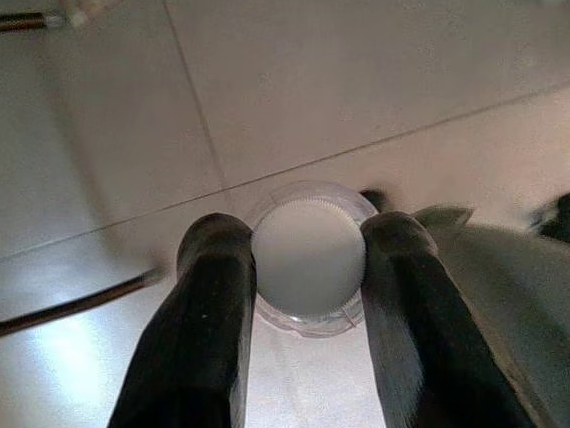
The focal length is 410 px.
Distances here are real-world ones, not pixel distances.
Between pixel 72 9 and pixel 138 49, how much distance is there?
0.121 metres

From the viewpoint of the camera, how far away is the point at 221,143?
0.637 meters

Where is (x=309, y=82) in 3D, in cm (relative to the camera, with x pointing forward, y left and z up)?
(60.9, -3.6, 19.8)

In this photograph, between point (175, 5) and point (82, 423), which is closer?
point (175, 5)

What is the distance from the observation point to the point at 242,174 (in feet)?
2.101

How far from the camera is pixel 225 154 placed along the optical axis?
639 mm

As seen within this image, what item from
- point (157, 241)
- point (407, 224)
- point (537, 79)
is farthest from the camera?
point (157, 241)

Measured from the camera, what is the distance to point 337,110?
0.609 m

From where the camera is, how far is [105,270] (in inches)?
27.07

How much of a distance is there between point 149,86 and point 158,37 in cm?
7.6

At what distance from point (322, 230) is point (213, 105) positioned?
0.579m

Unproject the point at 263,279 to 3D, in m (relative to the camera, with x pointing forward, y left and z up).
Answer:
(0.091, 0.005, -0.015)

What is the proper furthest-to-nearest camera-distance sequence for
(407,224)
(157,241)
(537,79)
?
(157,241), (537,79), (407,224)

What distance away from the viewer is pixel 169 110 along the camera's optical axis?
638 millimetres

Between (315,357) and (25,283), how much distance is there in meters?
0.527

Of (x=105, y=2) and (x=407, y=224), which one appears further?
(x=105, y=2)

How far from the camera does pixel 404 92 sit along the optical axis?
1.950 feet

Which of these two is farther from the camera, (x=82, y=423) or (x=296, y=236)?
(x=82, y=423)

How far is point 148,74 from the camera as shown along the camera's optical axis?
0.632 metres

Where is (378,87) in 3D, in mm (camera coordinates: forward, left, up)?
(598, -137, 187)

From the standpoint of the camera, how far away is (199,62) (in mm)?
623

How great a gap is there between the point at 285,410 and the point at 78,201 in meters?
0.499

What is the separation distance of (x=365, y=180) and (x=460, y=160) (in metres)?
0.140
